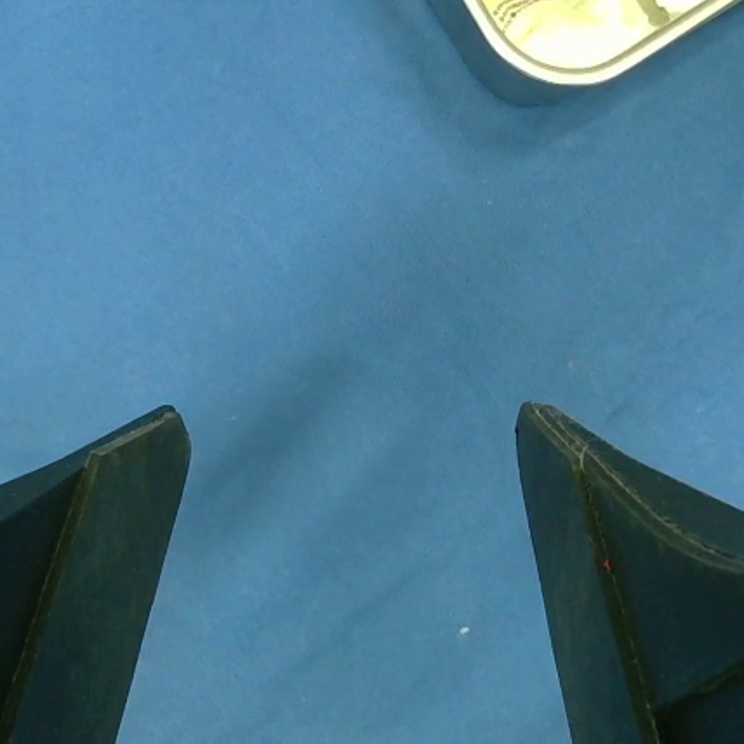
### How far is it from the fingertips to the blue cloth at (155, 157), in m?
0.13

